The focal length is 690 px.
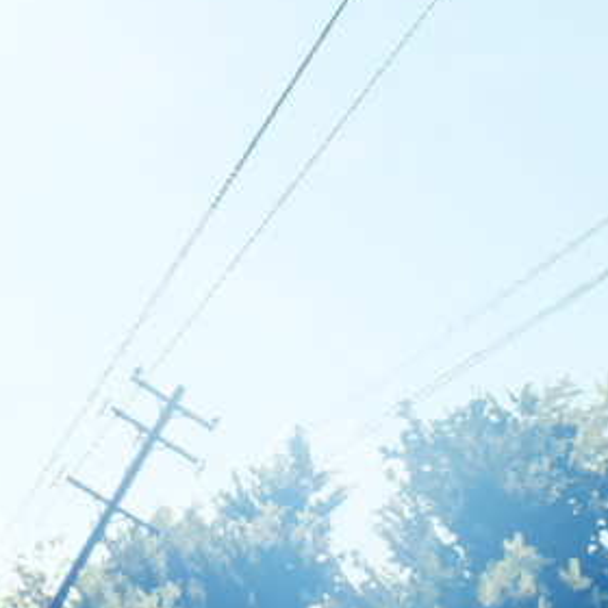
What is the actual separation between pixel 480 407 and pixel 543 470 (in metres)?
0.75

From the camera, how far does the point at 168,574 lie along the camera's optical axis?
1532 cm

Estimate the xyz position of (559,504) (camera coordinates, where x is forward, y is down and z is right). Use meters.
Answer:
(5.54, 1.65, 2.02)

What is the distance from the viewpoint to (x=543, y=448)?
20.6 feet

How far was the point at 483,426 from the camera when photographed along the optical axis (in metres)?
6.24

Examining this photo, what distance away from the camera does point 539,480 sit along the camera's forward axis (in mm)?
5573

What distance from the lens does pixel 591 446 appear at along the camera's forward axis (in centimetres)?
613

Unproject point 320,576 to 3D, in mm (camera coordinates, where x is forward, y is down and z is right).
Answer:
(10555, 4357, 241)

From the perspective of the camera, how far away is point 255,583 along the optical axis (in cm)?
998

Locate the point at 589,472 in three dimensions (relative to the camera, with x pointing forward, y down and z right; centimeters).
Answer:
(616, 154, 249)

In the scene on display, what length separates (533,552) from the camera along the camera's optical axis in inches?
201

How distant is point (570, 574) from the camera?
4898mm

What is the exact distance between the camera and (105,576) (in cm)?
1934
